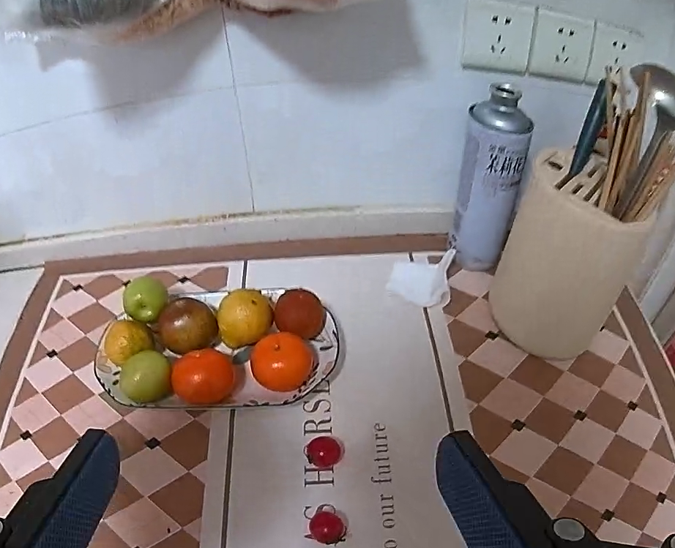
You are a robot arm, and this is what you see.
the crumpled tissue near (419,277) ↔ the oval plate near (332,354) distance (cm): 17.1
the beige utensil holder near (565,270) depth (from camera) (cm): 41.6
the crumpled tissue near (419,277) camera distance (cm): 57.5
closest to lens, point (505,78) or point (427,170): point (505,78)
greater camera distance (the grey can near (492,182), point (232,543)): grey can near (492,182)
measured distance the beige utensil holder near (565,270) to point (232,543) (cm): 41.2
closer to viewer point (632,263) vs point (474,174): point (632,263)
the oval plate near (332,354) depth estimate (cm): 47.3
